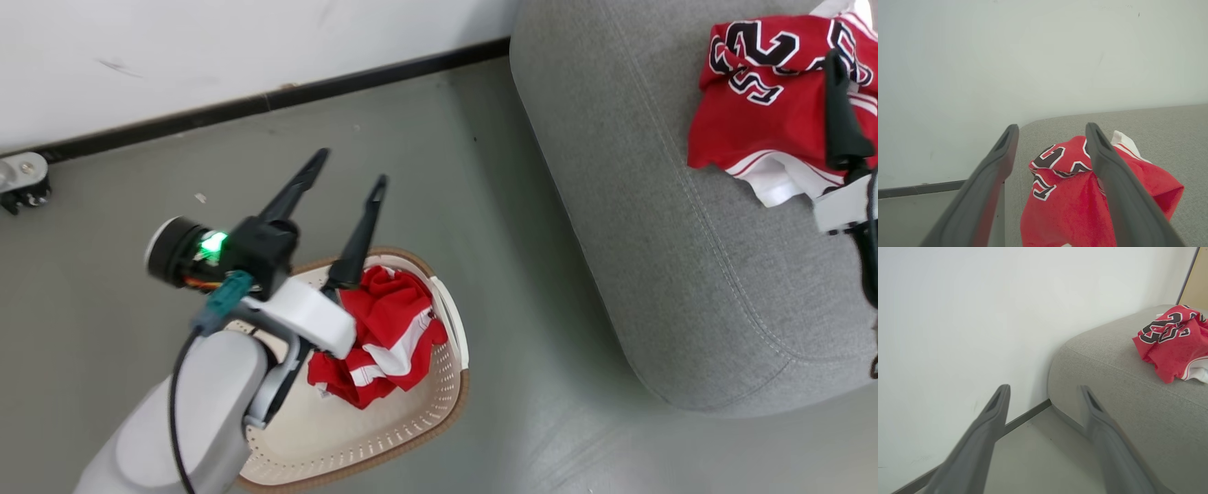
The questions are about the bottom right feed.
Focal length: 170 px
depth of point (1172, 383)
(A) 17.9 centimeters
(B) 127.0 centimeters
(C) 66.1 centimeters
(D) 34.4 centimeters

D

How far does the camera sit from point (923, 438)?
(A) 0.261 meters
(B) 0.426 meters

B

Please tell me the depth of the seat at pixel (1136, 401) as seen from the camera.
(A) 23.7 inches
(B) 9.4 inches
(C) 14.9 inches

C

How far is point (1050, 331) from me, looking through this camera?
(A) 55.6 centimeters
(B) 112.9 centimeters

A

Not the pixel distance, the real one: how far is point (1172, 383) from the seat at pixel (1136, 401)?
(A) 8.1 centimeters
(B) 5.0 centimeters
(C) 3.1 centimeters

A

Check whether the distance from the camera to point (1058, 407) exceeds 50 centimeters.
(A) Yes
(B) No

A

